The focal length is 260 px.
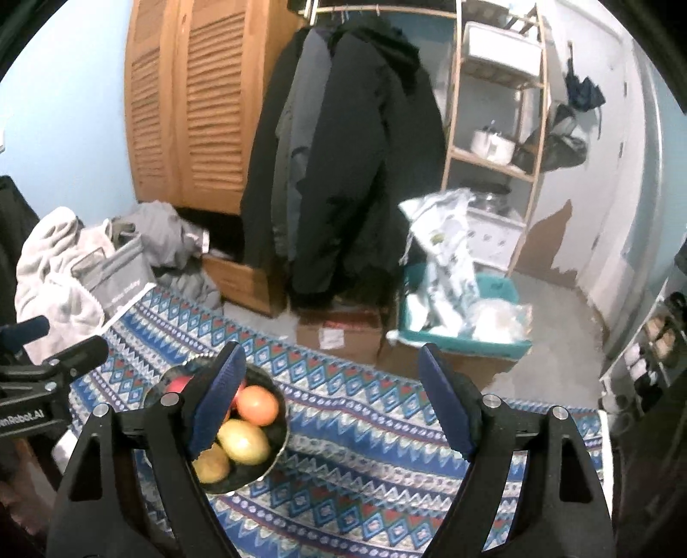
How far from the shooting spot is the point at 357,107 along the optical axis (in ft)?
1.621

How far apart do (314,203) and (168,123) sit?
67.9 cm

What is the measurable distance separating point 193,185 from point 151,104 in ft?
1.350

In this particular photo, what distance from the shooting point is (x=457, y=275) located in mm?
635

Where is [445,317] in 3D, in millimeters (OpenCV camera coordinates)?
(274, 98, 598)

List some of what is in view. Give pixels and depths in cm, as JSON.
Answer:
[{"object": "bowl", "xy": [281, 434], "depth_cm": 31.2}, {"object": "yellow fruits", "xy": [244, 441], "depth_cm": 28.5}]

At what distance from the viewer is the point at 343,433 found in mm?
332

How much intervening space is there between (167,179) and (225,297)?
1.786 feet

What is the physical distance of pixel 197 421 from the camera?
65 mm

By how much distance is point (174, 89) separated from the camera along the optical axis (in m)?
0.611

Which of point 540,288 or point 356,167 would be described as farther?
point 540,288

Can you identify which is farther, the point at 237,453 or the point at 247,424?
the point at 247,424

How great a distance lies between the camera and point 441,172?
69.5 cm

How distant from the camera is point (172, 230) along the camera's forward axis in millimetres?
777

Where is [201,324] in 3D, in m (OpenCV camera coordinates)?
(-0.272, 0.098, 0.498)

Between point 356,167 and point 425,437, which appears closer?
point 425,437

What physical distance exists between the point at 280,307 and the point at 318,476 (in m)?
0.799

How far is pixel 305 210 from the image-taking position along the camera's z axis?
0.588 m
